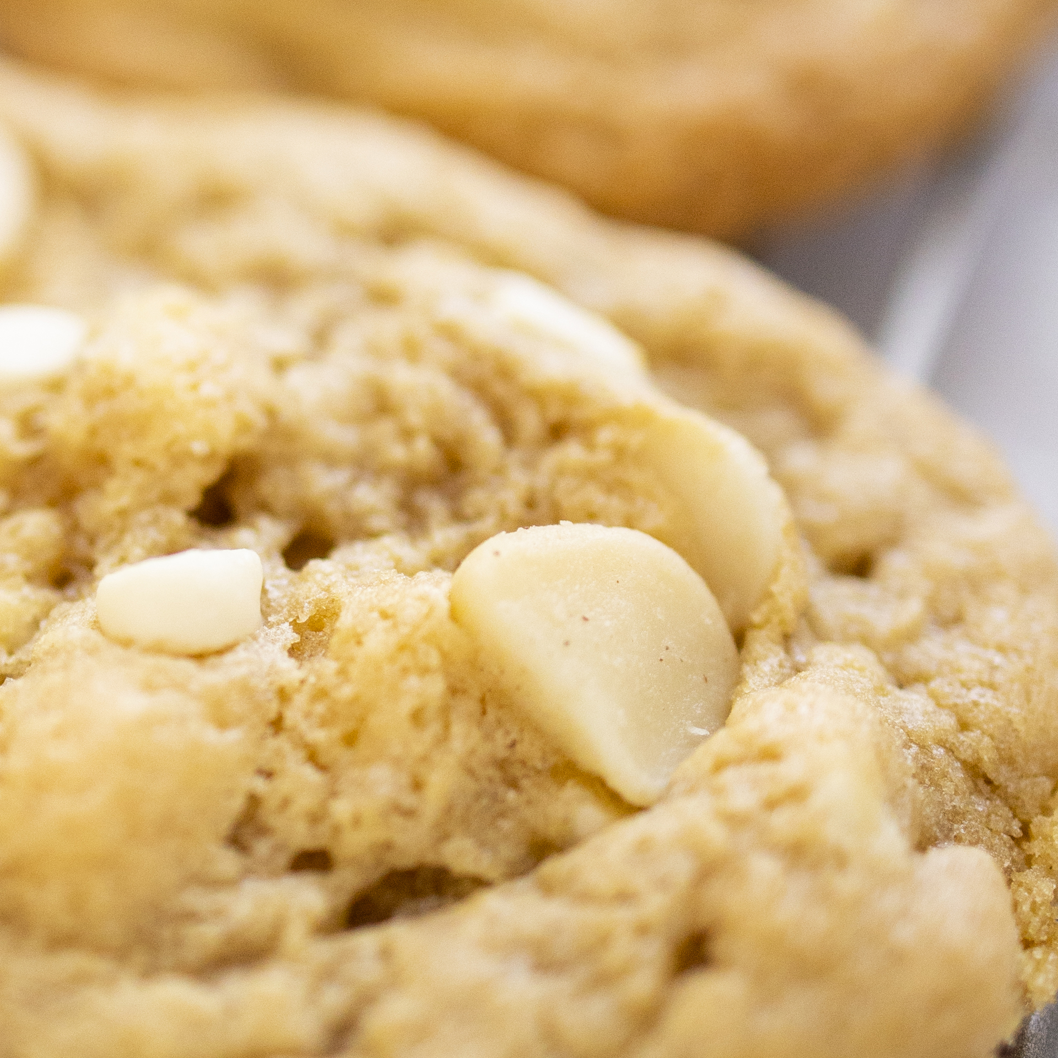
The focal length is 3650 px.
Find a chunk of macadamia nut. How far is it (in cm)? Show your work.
Pixel: (601, 645)
Edges: (490, 539), (703, 738)
Apparent span = sqrt((703 - 490)^2 + (738 - 539)^2) = 291 px
Actual span: about 1.3 cm
Depth = focal length * actual span / apparent span = 3650 * 1.3 / 291 = 16.3 cm
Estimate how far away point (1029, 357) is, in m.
0.213
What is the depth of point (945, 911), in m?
0.155
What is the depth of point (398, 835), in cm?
16.0
